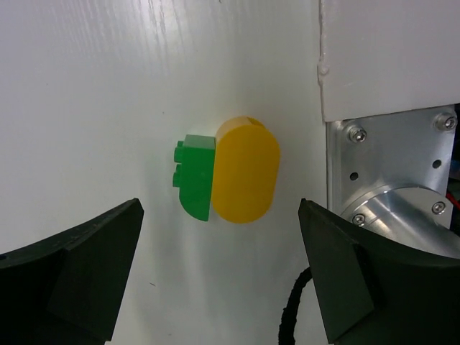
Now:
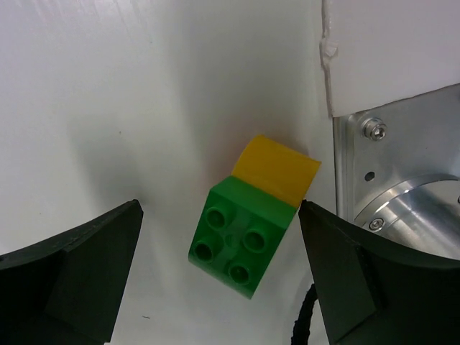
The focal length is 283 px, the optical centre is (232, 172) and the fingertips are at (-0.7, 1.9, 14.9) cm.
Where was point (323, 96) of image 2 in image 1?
[318, 105]
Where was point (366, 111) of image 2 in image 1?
[351, 119]
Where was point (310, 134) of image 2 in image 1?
[307, 135]
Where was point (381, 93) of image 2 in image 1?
[364, 106]
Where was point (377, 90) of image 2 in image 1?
[360, 105]
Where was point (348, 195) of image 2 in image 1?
[336, 193]
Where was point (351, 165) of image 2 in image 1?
[339, 165]
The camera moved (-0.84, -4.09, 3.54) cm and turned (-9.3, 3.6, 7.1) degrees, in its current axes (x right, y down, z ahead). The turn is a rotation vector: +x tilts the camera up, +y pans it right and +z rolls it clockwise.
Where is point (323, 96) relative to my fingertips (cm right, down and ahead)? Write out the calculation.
Same point in image 1: (318, 105)
Lens distortion: small
Without the rotation = (318, 105) rotated by (9.3, -3.6, -7.1) degrees = (291, 46)
Parallax in y = 46 - 96 = -50 px
Pixels from centre = 46 - 172 = -126 px
Depth = (focal length · move down - pixels from centre · move ahead) / parallax = (283 · (-4.09) - (-126) · 3.54) / (-50) = (-1157.47 - (-446.04)) / (-50) = -711.43 / (-50) = 14.2 cm
Right of the camera = (x - centre x) · depth / focal length = (323 - 232) · 14.2 / 283 = 4.6 cm
Down from the camera = (y - centre y) · depth / focal length = (96 - 172) · 14.2 / 283 = -3.8 cm
From the fingertips = (right, down, depth) - fingertips = (4.6, -3.8, 14.2) - (-0.7, 1.9, 14.9) = (5.3, -5.7, -0.7) cm
If I closed now, would that point be between the fingertips? no
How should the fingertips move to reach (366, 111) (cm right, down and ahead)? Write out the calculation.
Same point in image 1: (351, 119)
Lens distortion: small
Without the rotation = (351, 119) rotated by (9.3, -3.6, -7.1) degrees = (325, 58)
Parallax in y = 58 - 111 = -53 px
Pixels from centre = 58 - 172 = -114 px
Depth = (focal length · move down - pixels from centre · move ahead) / parallax = (283 · (-4.09) - (-114) · 3.54) / (-53) = (-1157.47 - (-403.56)) / (-53) = -753.91 / (-53) = 14.2 cm
Right of the camera = (x - centre x) · depth / focal length = (366 - 232) · 14.2 / 283 = 6.7 cm
Down from the camera = (y - centre y) · depth / focal length = (111 - 172) · 14.2 / 283 = -3.1 cm
From the fingertips = (right, down, depth) - fingertips = (6.7, -3.1, 14.2) - (-0.7, 1.9, 14.9) = (7.4, -5.0, -0.7) cm
If I closed now, would that point be between the fingertips? no
